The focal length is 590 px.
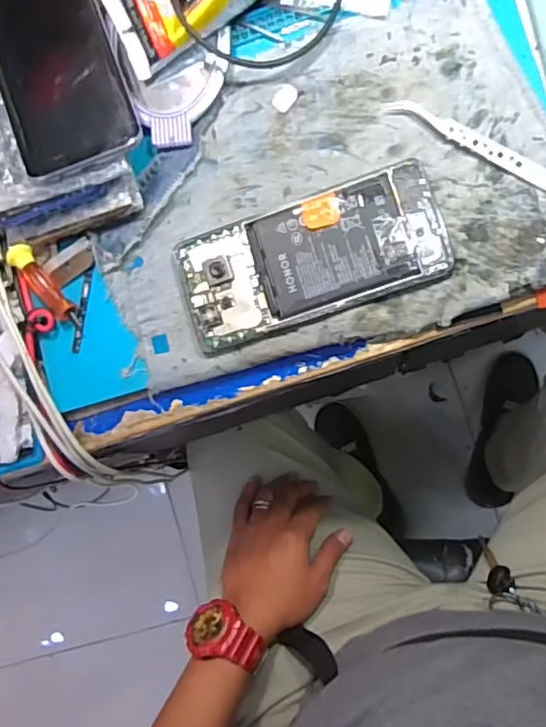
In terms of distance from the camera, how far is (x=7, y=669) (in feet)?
4.48

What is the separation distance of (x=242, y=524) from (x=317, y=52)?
0.41m

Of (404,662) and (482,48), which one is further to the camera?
(404,662)

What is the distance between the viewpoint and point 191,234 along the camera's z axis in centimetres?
38.3

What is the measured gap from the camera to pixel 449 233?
350mm

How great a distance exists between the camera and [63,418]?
0.39 m

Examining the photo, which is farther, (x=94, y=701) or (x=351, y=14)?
(x=94, y=701)

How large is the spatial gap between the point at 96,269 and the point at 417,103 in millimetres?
227

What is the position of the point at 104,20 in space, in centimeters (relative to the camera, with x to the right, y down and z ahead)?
(-10.5, -21.4, 38.1)

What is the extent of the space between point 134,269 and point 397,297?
170 millimetres

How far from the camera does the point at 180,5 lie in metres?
0.37

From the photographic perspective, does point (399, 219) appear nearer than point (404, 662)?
Yes

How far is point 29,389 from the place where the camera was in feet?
1.28

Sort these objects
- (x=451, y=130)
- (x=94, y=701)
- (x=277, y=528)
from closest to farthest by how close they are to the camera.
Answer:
(x=451, y=130) → (x=277, y=528) → (x=94, y=701)

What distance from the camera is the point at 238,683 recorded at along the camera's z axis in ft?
1.58

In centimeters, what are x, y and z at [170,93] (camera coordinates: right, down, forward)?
(-6.5, -17.2, 38.7)

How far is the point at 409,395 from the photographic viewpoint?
44.81 inches

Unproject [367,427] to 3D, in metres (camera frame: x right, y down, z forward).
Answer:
(0.186, 0.126, 1.153)

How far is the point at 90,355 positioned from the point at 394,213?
0.21 meters

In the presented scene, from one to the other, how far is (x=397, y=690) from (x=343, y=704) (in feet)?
0.15

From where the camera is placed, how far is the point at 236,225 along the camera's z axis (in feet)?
1.24

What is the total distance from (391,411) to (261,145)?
2.736 ft

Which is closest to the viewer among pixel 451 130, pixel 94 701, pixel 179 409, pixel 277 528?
pixel 451 130
